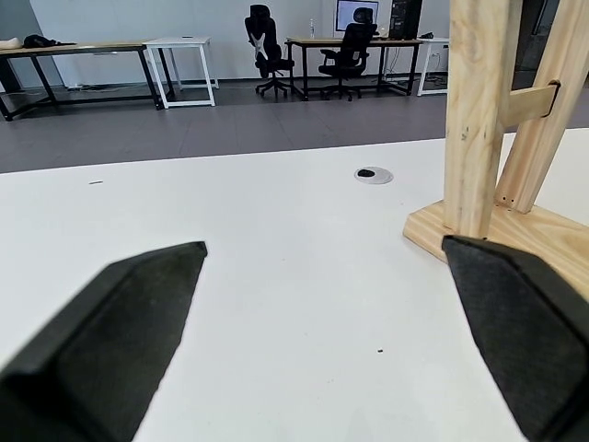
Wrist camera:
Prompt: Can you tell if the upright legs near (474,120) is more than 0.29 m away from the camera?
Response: No.

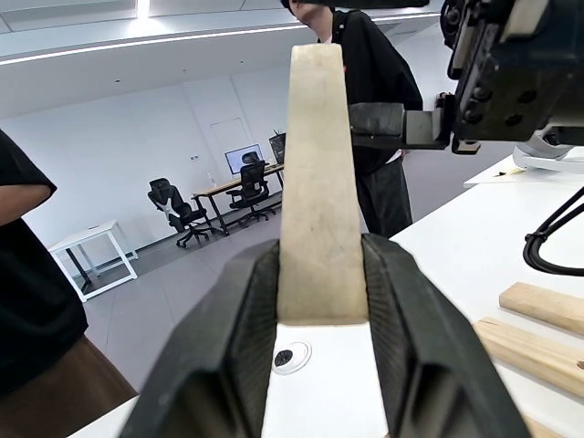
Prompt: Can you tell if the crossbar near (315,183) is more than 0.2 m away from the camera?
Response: No.

